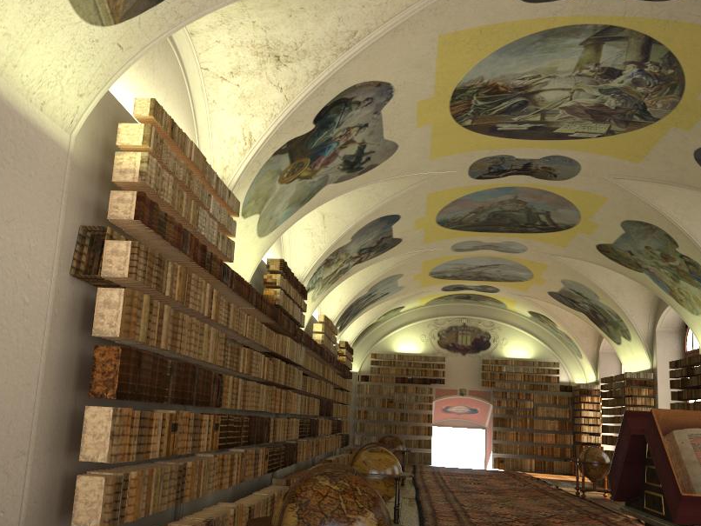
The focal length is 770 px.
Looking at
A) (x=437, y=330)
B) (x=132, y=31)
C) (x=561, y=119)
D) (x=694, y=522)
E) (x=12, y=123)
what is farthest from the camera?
(x=437, y=330)

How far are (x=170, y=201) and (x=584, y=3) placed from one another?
6.34 metres

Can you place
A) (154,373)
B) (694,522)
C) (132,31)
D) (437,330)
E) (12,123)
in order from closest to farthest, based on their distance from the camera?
(694,522) → (12,123) → (132,31) → (154,373) → (437,330)

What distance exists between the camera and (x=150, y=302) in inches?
303

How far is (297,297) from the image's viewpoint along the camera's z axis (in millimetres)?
17472

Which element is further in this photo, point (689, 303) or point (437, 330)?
point (437, 330)

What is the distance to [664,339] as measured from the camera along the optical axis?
25820mm

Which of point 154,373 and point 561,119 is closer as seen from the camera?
point 154,373

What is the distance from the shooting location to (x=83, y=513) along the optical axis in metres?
6.80

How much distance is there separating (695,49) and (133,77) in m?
8.01

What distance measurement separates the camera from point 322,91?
11233 mm

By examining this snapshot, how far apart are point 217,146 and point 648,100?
24.0 feet

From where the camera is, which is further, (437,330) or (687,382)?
(437,330)

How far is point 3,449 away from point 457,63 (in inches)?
344

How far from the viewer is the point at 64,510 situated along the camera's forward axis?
737cm

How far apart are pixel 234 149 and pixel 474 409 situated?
2769cm

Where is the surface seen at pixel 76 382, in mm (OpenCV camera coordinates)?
(-2698, 1175, 7532)

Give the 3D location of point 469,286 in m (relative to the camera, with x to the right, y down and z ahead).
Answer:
(4.95, 0.98, 32.39)

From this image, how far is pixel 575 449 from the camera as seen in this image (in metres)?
34.3

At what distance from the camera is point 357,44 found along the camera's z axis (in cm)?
1051

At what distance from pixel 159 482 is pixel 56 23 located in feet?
15.5

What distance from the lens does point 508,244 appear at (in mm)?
24601

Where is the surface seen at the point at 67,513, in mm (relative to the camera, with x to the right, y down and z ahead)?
(-2751, 2434, 7431)
